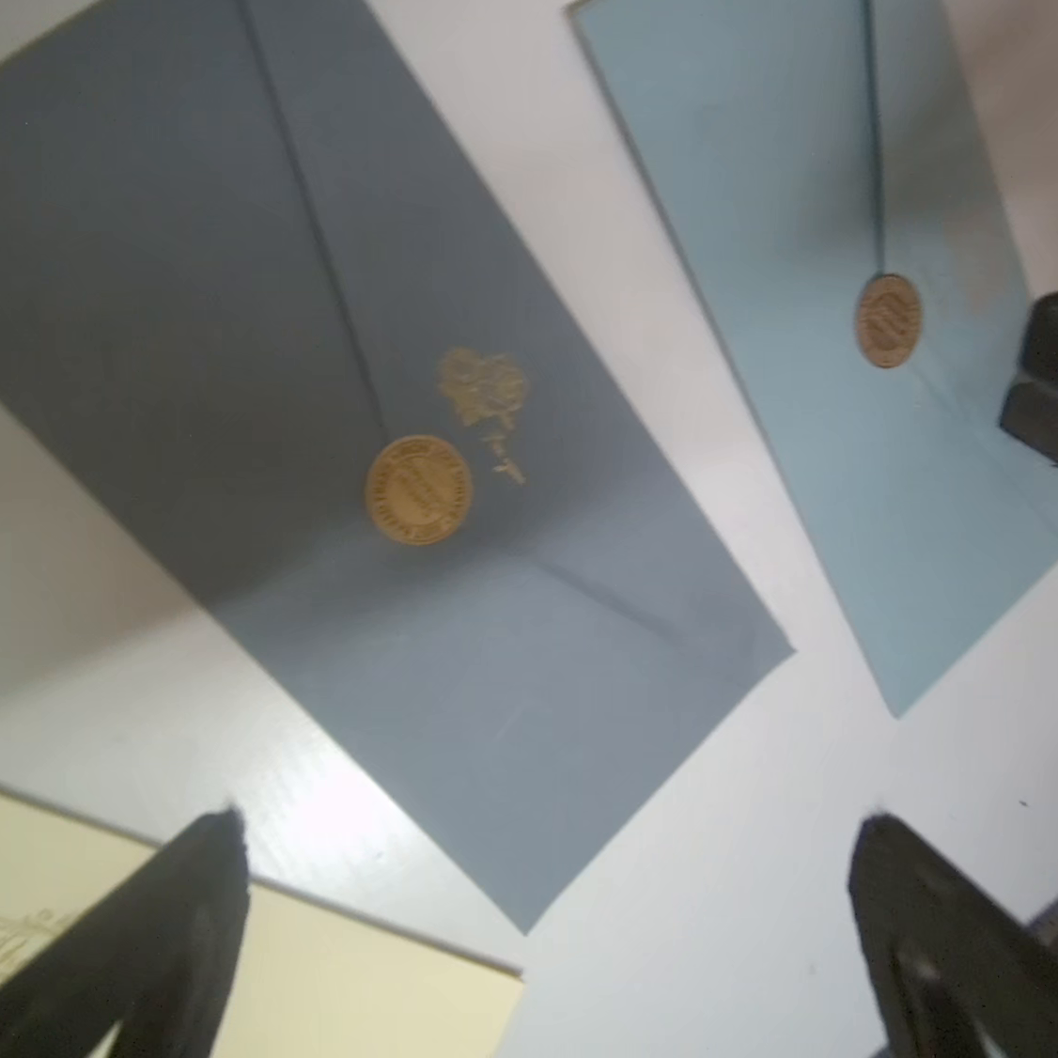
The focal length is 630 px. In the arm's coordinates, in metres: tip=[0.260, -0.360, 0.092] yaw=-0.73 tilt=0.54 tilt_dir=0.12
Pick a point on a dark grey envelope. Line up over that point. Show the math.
Dark grey envelope: pixel (192, 229)
Spot straight below the gripper: (448, 681)
Gap right in the picture ≈ -0.054 m
Gap up in the picture ≈ 0.101 m
Picture right, in the arm's axes = (cos(yaw), sin(yaw)) = (cos(-0.73), sin(-0.73)) = (0.745, -0.667)
Picture up, in the arm's axes = (-sin(yaw), cos(yaw)) = (0.667, 0.745)
Move = gap right × picture right + gap up × picture up = -0.054 × (0.745, -0.667) + 0.101 × (0.667, 0.745) = (0.027, 0.111) m
Target = tip + move = (0.260, -0.360) + (0.027, 0.111) = (0.287, -0.249) m
Distance to move = √(0.027² + 0.111²) = 0.114 m
Lined up before the move (within 0.02 m)? 0.114 ≥ 0.02, so no
